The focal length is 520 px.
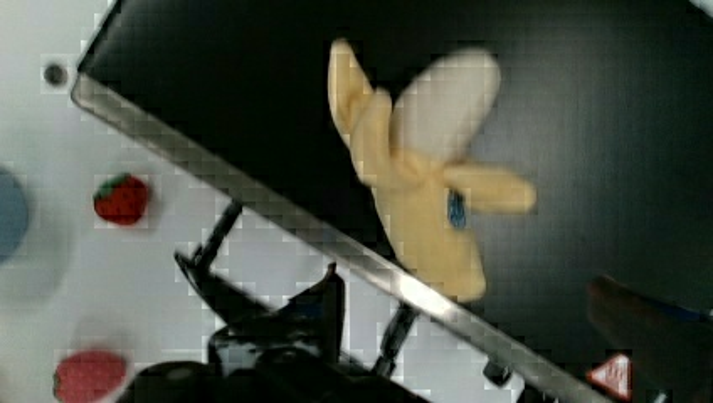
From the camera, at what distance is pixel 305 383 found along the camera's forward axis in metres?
0.09

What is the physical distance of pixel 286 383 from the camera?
0.306 ft

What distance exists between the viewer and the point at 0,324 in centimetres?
35.0

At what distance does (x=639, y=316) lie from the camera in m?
0.14

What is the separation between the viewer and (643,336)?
0.14 meters

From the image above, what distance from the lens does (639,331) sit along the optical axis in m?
0.14

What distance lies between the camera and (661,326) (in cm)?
13.6

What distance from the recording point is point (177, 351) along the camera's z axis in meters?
0.34

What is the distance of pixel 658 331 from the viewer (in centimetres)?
13.7
